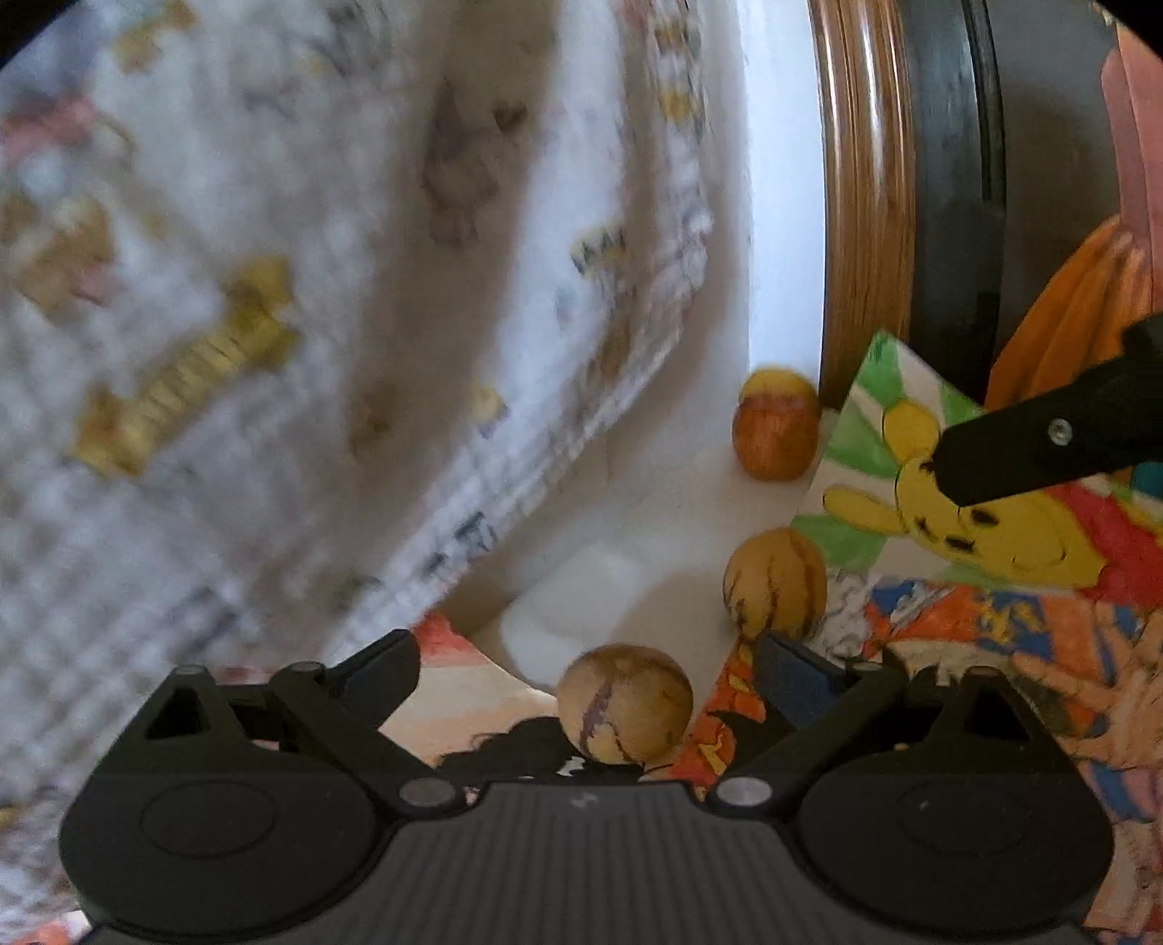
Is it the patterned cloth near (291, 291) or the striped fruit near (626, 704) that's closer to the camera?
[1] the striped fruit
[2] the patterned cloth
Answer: 2
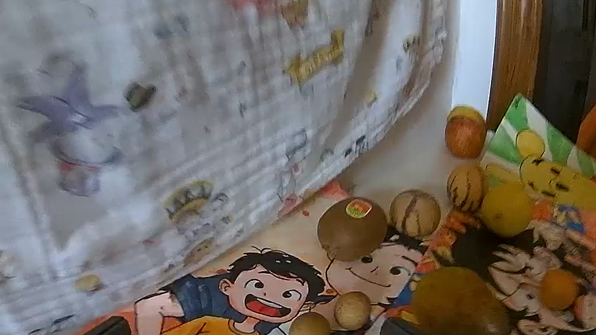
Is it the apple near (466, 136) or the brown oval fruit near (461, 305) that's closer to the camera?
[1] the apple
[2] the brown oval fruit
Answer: 2
